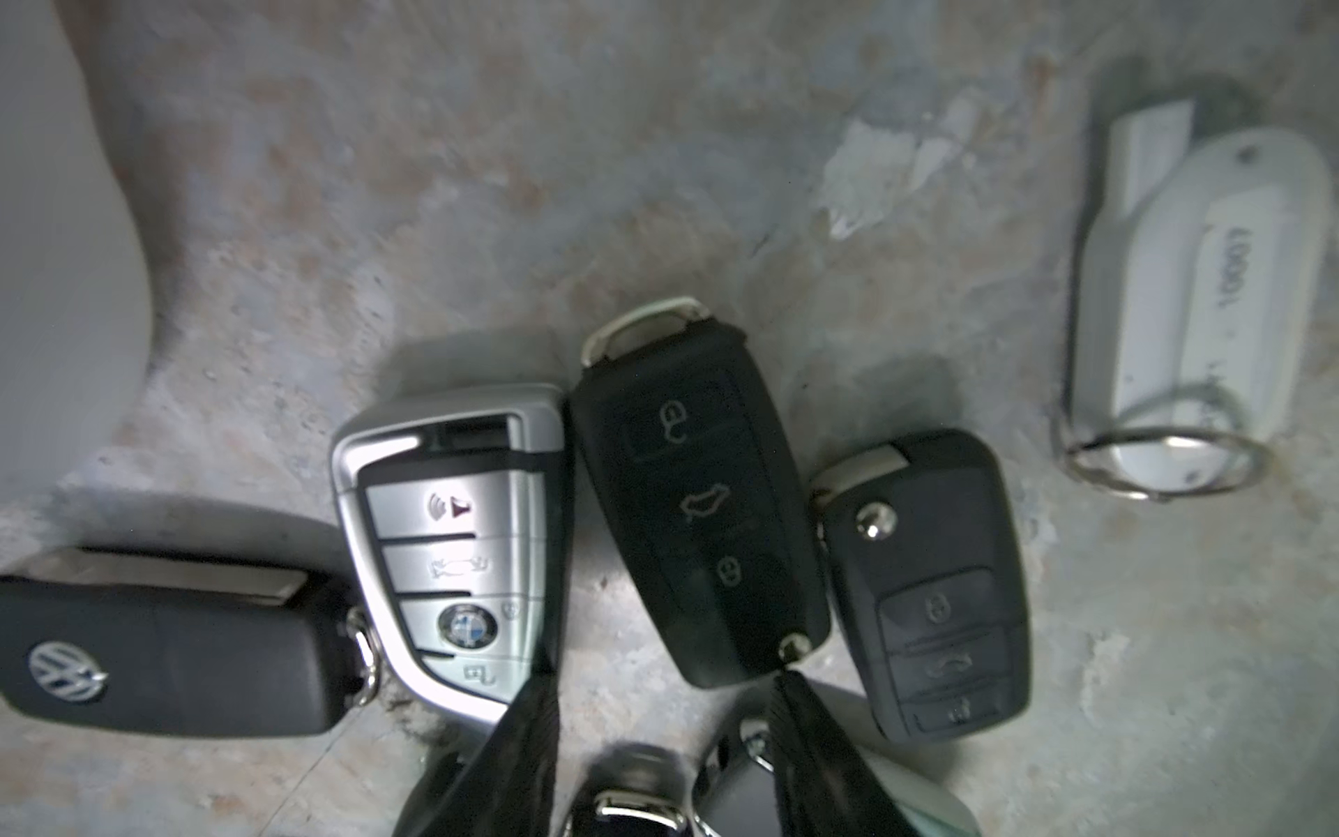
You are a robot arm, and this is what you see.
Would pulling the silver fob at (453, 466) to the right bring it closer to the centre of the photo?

yes

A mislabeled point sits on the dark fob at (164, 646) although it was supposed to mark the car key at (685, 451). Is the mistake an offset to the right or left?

left

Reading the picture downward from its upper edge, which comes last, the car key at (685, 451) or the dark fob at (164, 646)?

the dark fob

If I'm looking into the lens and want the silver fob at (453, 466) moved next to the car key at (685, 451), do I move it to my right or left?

left

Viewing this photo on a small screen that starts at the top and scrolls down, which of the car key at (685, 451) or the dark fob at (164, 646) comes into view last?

the dark fob

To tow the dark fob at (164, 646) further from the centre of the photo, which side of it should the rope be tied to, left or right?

left

